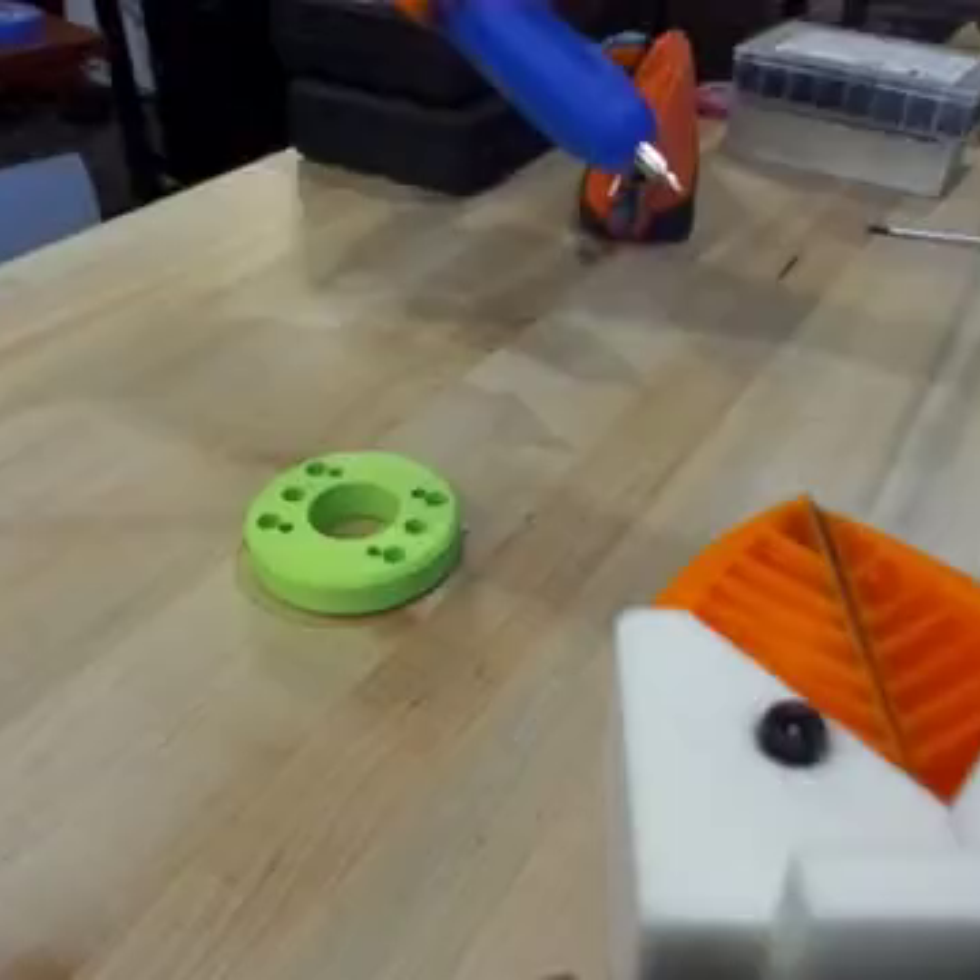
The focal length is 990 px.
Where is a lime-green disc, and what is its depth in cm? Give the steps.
Pixel: (352, 518)
Endpoints: (246, 533), (458, 533)
Span in pixels = 458 - 246 = 212 px
Physical span: about 8.6 cm
Distance from the camera = focal length * physical span / span in pixels = 990 * 8.6 / 212 = 40.2 cm
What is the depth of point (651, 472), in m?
0.483
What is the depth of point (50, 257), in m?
0.636
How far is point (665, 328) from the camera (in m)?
0.599
